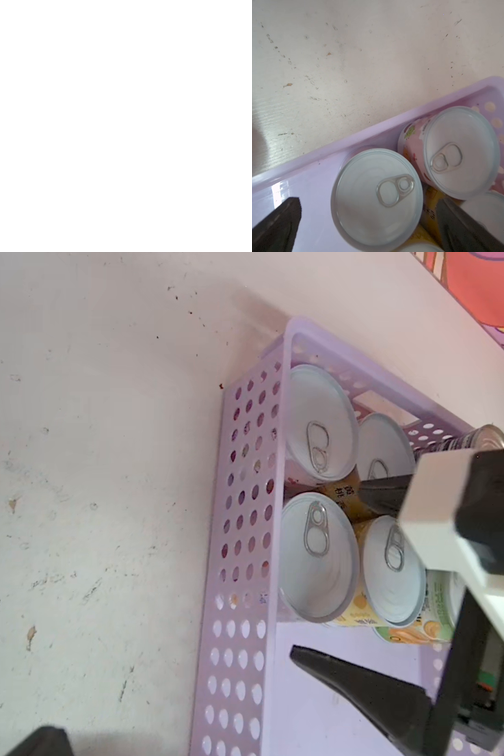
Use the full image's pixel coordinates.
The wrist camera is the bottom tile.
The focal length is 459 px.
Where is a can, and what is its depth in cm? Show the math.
Location: (318, 556)
Edges: (318, 622), (321, 494)
Size in pixels = √((321 - 318)² + (622 - 494)²) = 128 px
Real size ≈ 7.5 cm
Distance = focal length · real size / size in pixels = 459 · 7.5 / 128 = 26.9 cm
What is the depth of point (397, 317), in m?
0.519
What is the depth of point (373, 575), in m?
0.314
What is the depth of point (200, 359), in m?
0.327
